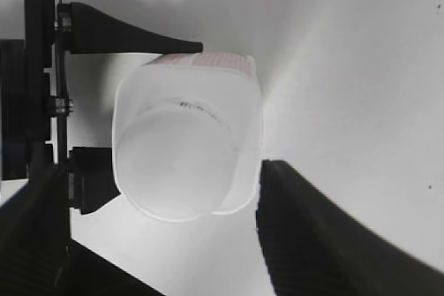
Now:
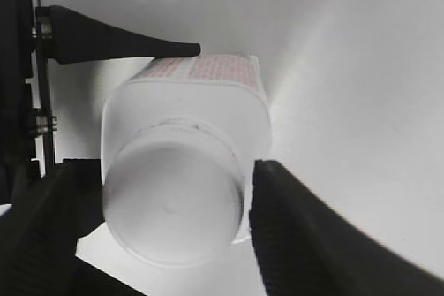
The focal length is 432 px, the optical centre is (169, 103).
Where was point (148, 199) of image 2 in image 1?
[155, 161]
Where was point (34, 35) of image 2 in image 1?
[56, 28]
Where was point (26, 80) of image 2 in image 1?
[44, 70]
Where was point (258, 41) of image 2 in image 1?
[255, 43]
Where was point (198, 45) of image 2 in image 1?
[201, 44]
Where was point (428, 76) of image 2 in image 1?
[409, 79]
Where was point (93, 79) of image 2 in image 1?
[103, 74]
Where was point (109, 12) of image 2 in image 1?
[121, 14]
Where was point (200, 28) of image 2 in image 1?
[204, 30]
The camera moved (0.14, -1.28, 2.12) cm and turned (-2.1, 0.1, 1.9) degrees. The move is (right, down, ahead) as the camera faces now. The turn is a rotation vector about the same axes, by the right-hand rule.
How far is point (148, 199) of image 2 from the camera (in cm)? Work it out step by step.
Match in image 1: (155, 161)
Lens distortion: small
Without the rotation = (155, 161) rotated by (2.1, -0.1, -1.9) degrees = (156, 145)
Shift in y = 145 − 199 = -54 px
Pixels from centre = 145 − 103 = 42 px
Depth = (focal length × move down − pixels from centre × move ahead) ÷ shift = (432 × (-1.28) − 42 × 2.12) ÷ (-54) = (-552.96 − 89.04) ÷ (-54) = -642 ÷ (-54) = 11.9 cm
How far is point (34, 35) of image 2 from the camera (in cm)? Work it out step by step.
Match in image 1: (56, 28)
Lens distortion: small
Without the rotation = (56, 28) rotated by (2.1, -0.1, -1.9) degrees = (52, 15)
Shift in y = 15 − 35 = -20 px
Pixels from centre = 15 − 103 = -88 px
Depth = (focal length × move down − pixels from centre × move ahead) ÷ shift = (432 × (-1.28) − (-88) × 2.12) ÷ (-20) = (-552.96 − (-186.56)) ÷ (-20) = -366.4 ÷ (-20) = 18.3 cm
